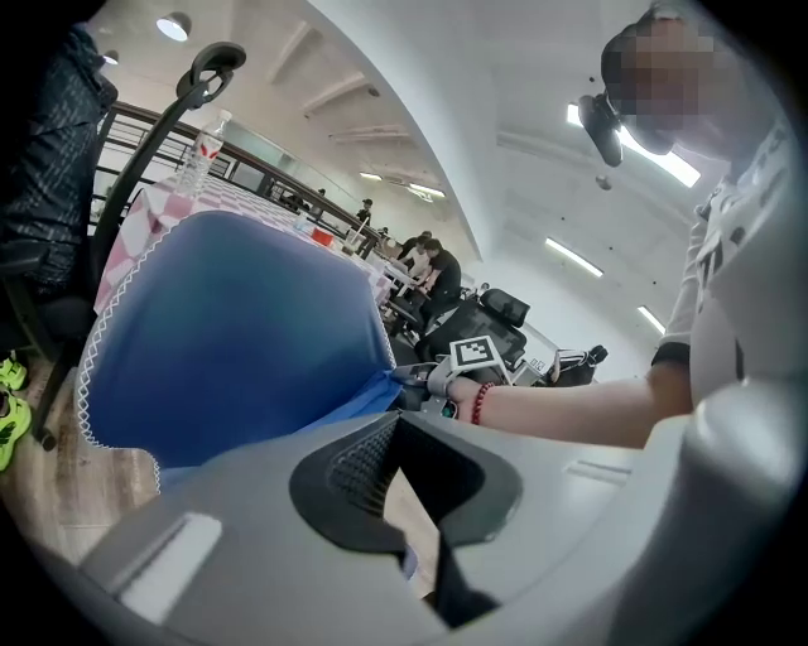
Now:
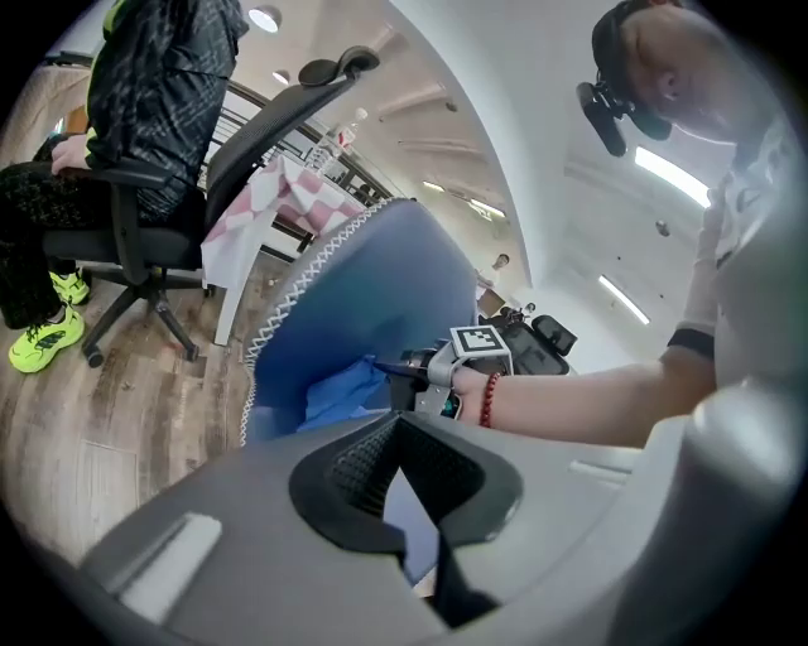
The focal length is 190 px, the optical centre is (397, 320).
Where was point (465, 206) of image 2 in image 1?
[404, 192]
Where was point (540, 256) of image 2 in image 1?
[485, 230]
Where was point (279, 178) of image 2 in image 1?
[147, 214]
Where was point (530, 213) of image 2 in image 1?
[468, 189]
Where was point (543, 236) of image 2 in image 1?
[485, 210]
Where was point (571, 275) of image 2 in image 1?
[518, 243]
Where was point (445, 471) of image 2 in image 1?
on the gripper
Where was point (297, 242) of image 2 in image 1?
hidden
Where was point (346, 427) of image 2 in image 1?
on the gripper
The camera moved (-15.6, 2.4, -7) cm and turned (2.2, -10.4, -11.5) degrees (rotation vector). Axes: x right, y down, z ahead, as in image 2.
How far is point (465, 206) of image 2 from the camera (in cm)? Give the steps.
In image 1: (404, 192)
Lens distortion: too large to triangulate
Depth by eye ≈ 474.4 cm
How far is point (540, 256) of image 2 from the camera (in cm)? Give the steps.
In image 1: (485, 230)
Lens distortion: too large to triangulate
Depth by eye ≈ 323.0 cm
